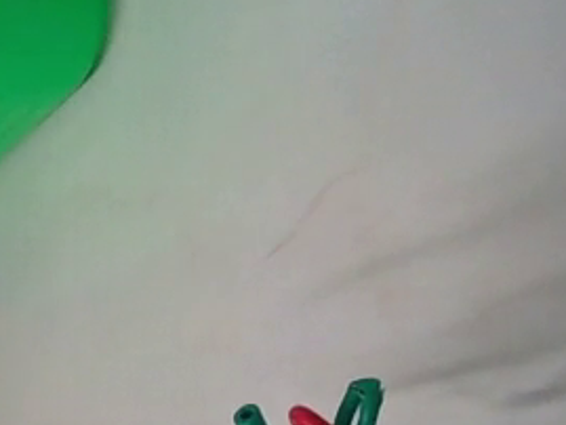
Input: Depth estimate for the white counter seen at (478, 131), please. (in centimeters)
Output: About 19.4 centimeters from the camera.
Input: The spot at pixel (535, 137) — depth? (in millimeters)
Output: Close to 184 millimeters.
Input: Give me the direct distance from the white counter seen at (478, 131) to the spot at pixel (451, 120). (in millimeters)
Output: It's about 8 millimeters.
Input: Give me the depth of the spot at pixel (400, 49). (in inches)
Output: Maybe 8.3 inches.
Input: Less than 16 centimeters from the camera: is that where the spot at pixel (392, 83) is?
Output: no
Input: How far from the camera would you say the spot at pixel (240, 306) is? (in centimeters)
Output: I'd estimate 25.6 centimeters.
